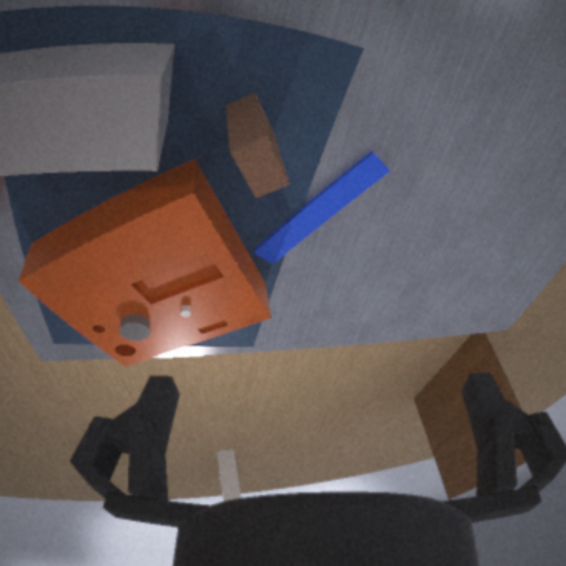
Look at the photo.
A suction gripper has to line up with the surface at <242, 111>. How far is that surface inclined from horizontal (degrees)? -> 90
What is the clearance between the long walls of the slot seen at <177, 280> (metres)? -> 0.03
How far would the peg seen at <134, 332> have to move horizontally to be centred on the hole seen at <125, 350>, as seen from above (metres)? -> 0.05
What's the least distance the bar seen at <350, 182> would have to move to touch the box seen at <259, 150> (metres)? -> 0.07
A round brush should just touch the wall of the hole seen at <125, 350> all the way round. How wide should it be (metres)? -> 0.02
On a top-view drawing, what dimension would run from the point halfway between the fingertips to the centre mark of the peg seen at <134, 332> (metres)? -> 0.20
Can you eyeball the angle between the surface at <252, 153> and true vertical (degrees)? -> 89
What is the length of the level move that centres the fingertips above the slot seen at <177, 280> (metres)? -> 0.13
